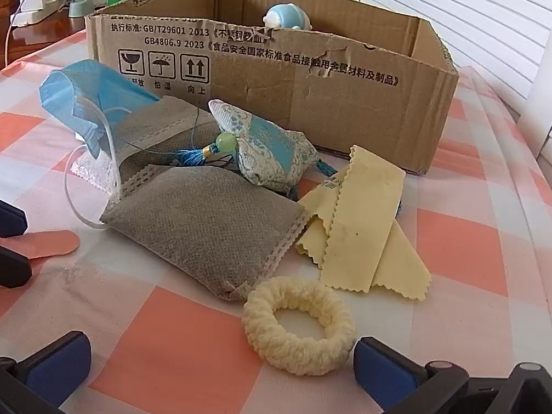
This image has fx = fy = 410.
Operator: Which of the blue face mask or the grey pouch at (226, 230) leaves more empty space between itself and the bottom of the image?
Options: the grey pouch | the blue face mask
Robot: the blue face mask
Operator: Which piece, right or left, would the grey pouch land in if the picture were sliced top to bottom at a point between the grey pouch and the blue face mask?
Options: left | right
Robot: right
Operator: Moving sideways, through which edge could the blue face mask leave the frame only after the longer trip: left or right?
Options: left | right
Robot: right
Operator: Cutting away the image from the bottom up, is the blue face mask gone before the grey pouch?
Options: yes | no
Robot: no
Operator: Assuming grippers parked at each side edge of the image and the closer one picks things up, will the right gripper pick up the box at (369, 79)?
Options: yes | no
Robot: yes
Operator: With columns numbered from the left edge, is the column shift that would bring the box at (369, 79) to the centre negative or positive?
Options: negative | positive
Robot: negative
